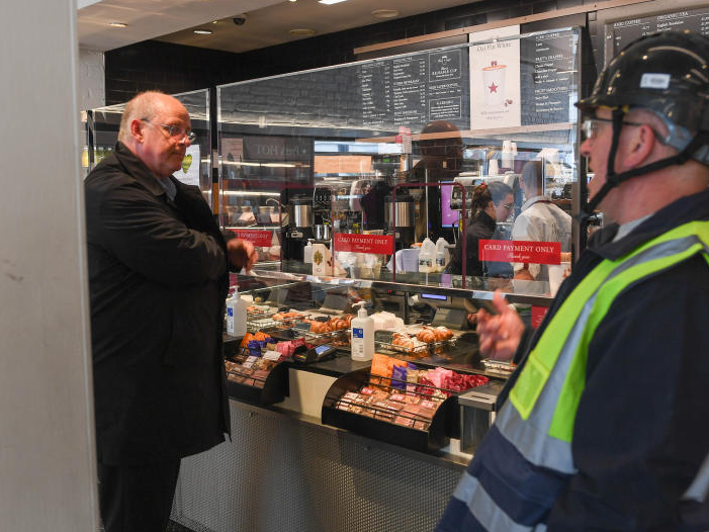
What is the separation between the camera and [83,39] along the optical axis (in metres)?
5.14

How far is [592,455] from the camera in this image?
45.3 inches

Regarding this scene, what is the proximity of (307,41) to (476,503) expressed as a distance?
7.26m

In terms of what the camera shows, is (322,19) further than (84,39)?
Yes

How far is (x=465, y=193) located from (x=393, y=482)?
1.20 m

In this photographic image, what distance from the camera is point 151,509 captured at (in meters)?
2.52

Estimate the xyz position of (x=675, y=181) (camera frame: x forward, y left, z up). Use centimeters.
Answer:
(128, -59, 15)

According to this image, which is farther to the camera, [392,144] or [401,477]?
[392,144]

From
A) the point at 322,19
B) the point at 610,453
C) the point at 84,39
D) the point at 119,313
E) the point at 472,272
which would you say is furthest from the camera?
the point at 322,19

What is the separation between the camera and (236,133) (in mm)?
3973

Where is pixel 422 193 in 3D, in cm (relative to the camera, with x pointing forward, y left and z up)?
(310, -30, 32)

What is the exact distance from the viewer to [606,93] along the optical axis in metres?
1.34

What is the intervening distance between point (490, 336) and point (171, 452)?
133cm

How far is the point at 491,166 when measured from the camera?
2.89 meters

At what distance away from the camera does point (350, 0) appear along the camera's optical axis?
6271 mm

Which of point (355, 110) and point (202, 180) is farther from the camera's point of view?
point (202, 180)

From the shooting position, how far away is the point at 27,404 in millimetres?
811

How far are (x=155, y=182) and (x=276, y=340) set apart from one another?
1.11m

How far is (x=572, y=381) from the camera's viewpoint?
1.24 m

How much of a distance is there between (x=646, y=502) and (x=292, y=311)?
2.72 metres

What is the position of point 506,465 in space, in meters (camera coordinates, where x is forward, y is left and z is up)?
(1.30, -0.28, -0.37)

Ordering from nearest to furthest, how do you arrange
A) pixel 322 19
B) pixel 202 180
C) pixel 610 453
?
pixel 610 453 < pixel 202 180 < pixel 322 19

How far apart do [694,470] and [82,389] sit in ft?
3.04
